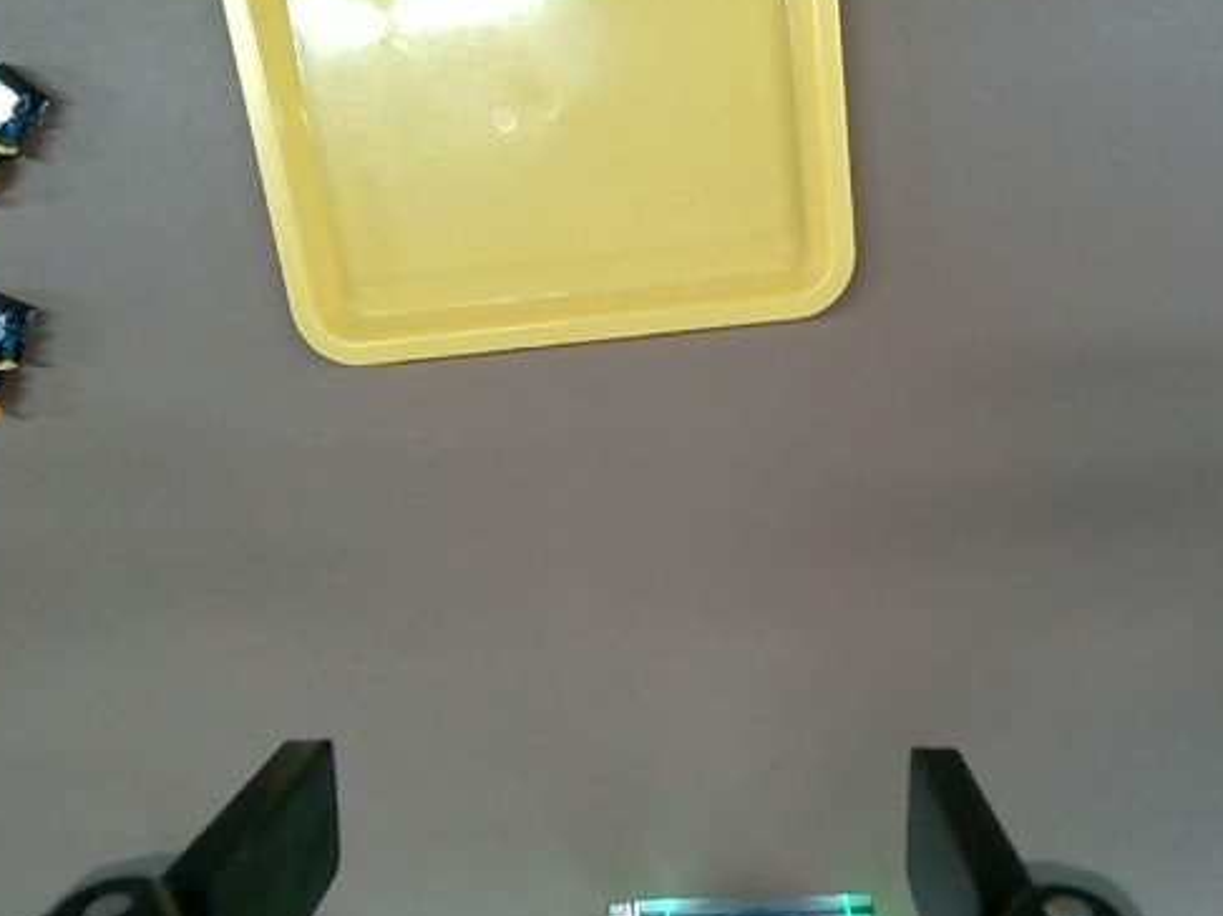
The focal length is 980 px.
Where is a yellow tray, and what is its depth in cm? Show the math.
Location: (542, 74)
Edge pixels: (253, 130), (840, 60)
Span in pixels = sqrt((840 - 253)^2 + (130 - 60)^2) = 591 px
Actual span: about 33.4 cm
Distance = focal length * actual span / span in pixels = 980 * 33.4 / 591 = 55.4 cm
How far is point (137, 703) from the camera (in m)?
0.678
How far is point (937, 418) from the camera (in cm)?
61.4
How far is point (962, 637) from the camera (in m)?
0.654
